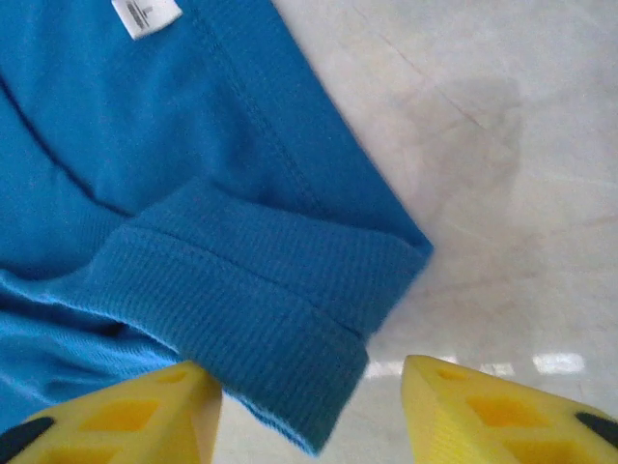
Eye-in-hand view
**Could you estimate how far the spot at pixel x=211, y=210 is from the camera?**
The depth is 10.3 centimeters.

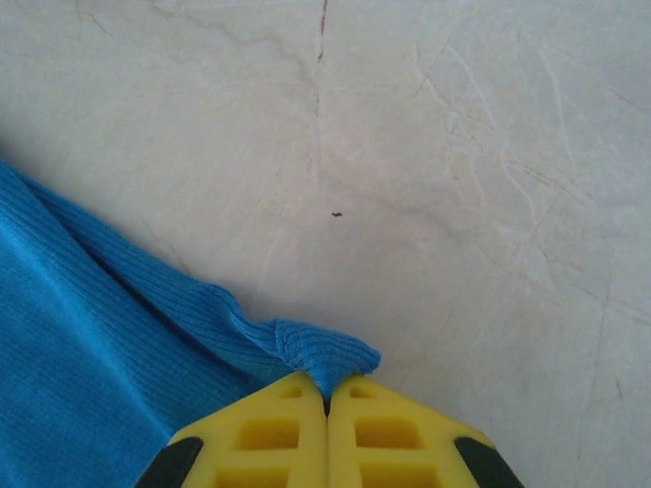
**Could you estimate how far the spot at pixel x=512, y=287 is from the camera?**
The depth is 10.1 centimeters.

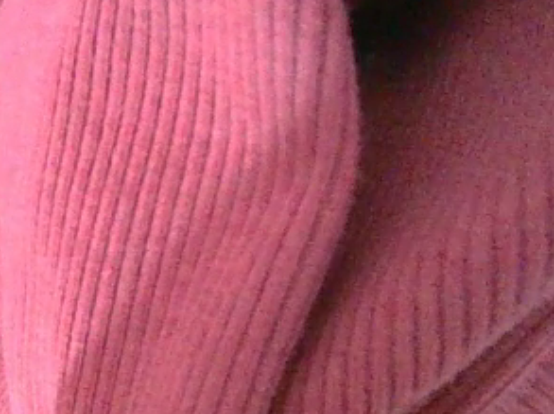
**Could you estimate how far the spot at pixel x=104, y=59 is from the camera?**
The depth is 7.0 centimeters.

